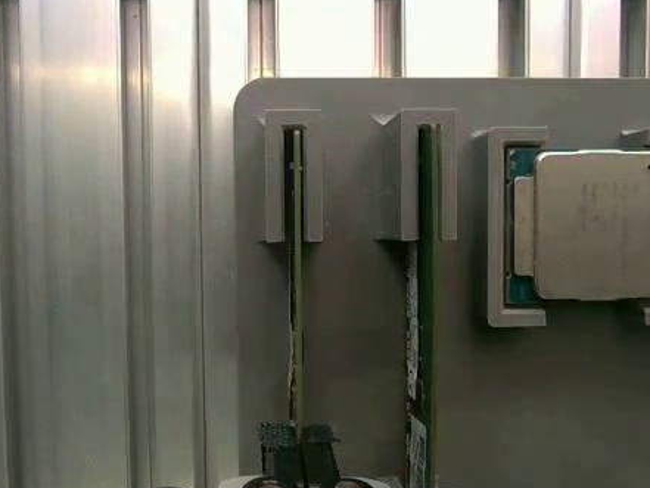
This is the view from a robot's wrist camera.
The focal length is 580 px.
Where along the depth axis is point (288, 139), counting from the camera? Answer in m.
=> 0.158 m
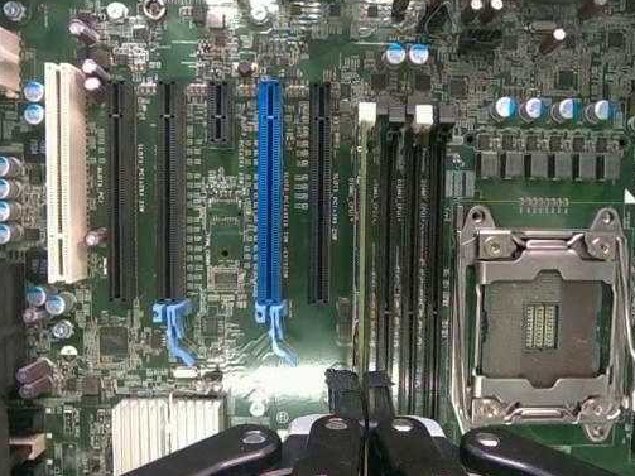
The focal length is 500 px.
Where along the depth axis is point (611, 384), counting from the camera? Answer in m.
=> 0.209 m
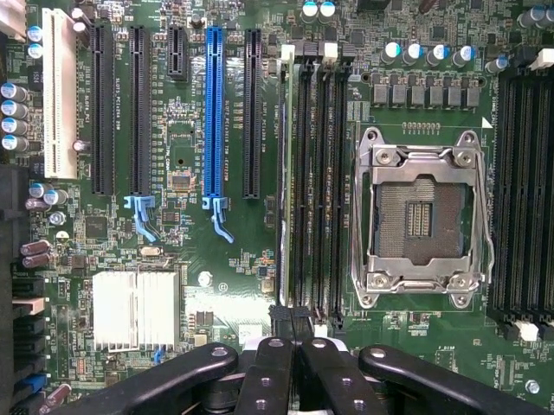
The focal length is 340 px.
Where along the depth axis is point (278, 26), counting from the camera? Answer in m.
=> 0.188 m
